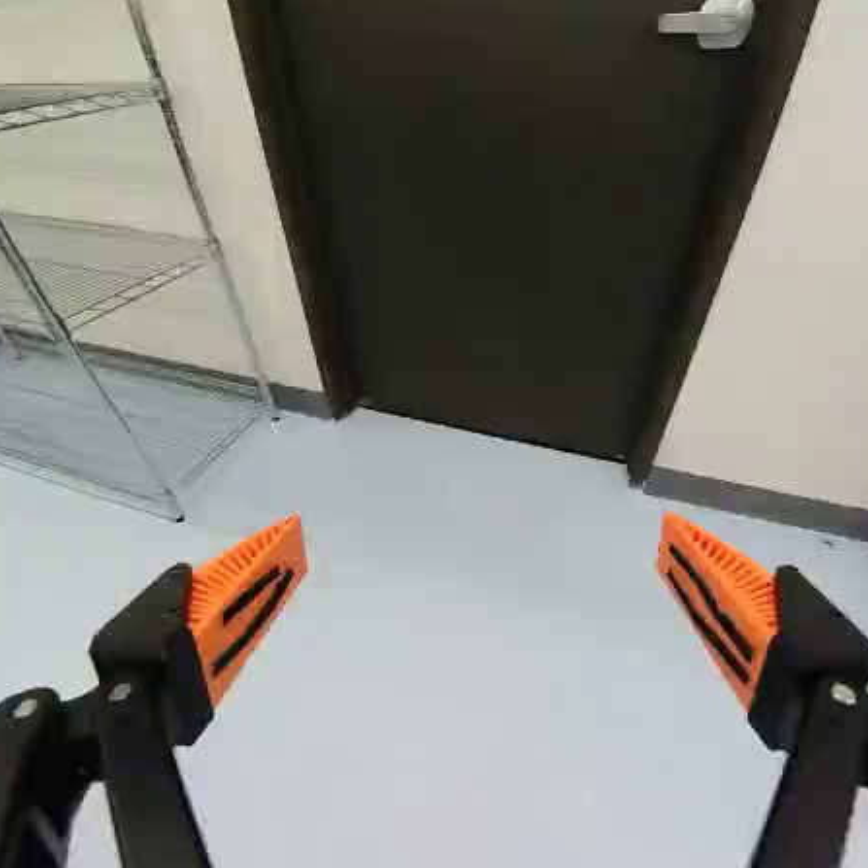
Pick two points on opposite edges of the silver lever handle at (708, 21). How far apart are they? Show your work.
Actual size ≈ 7.0 cm
Endpoints: (701, 5), (720, 48)
Size in the image = sqrt((720 - 701)^2 + (48 - 5)^2) = 47 px
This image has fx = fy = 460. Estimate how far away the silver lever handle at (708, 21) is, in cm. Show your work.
Depth = focal length * actual size / size in the image = 460 * 7.0 / 47 = 68.5 cm
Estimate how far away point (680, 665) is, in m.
0.939
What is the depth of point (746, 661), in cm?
12.3
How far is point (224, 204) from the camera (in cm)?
112.3
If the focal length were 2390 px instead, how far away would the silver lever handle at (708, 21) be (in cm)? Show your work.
Depth = focal length * actual size / size in the image = 2390 * 7.0 / 47 = 356.0 cm
